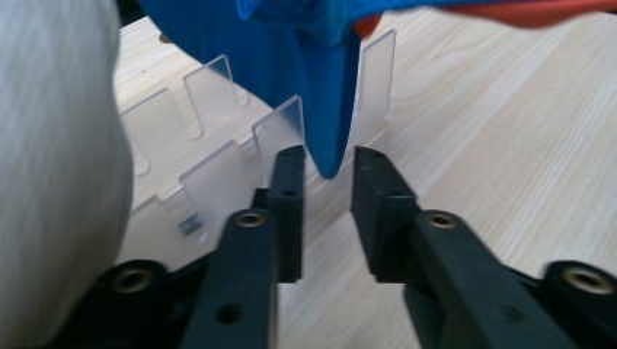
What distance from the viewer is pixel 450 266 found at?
0.198ft

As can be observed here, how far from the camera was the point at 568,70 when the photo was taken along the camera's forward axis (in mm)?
246

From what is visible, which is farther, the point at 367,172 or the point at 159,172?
the point at 159,172

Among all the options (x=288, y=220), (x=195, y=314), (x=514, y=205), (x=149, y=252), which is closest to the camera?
(x=195, y=314)

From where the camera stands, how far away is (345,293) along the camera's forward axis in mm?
156

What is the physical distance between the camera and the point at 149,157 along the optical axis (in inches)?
7.11

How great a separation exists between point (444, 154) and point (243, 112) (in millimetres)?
137

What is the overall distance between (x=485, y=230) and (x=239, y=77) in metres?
0.16

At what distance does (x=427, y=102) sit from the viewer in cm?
23.9

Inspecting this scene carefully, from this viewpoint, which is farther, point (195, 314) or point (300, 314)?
point (300, 314)

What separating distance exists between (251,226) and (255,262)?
1.4 centimetres

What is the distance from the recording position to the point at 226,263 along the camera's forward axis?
0.06m

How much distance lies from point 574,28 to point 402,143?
219 mm

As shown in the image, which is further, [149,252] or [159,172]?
[159,172]

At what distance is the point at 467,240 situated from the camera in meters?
0.07

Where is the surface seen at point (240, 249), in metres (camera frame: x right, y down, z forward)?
(-0.014, 0.016, 0.065)

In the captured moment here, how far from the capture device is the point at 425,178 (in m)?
0.20

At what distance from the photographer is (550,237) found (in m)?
0.16

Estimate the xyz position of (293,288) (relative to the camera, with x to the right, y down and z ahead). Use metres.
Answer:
(-0.007, 0.059, 0.160)

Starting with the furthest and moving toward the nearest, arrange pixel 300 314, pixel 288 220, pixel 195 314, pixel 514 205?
1. pixel 514 205
2. pixel 300 314
3. pixel 288 220
4. pixel 195 314

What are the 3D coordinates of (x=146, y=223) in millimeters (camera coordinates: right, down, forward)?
(-56, 17, 109)

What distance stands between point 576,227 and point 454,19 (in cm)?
23.8
